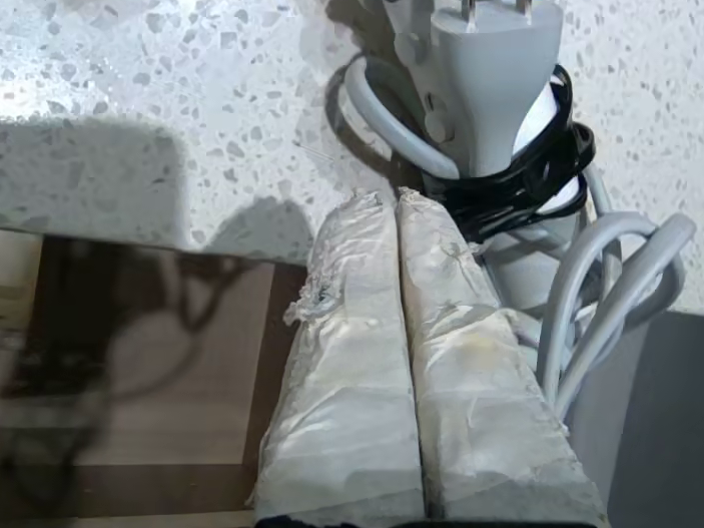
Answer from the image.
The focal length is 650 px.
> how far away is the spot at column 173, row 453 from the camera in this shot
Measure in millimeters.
About 760 mm
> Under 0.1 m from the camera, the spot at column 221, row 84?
No
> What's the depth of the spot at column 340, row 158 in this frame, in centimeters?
About 19.3 cm
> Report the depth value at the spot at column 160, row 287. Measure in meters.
About 0.727 m
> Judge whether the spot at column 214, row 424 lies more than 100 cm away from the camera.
No
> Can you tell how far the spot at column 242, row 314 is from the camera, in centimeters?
About 77.4 cm
